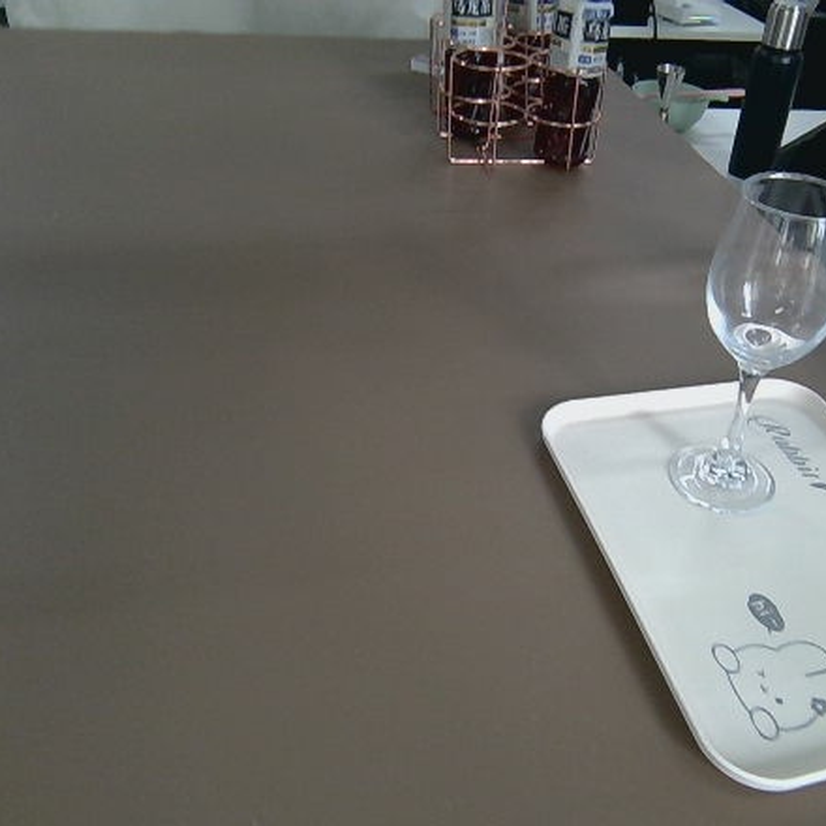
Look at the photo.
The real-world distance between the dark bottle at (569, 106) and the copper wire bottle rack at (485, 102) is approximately 0.12 meters.
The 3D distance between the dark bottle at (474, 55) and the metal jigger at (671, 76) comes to 0.48 meters.
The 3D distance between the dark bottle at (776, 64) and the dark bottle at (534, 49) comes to 0.40 meters.
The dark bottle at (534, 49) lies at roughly 1.05 meters from the camera.
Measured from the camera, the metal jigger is 1.39 meters away.
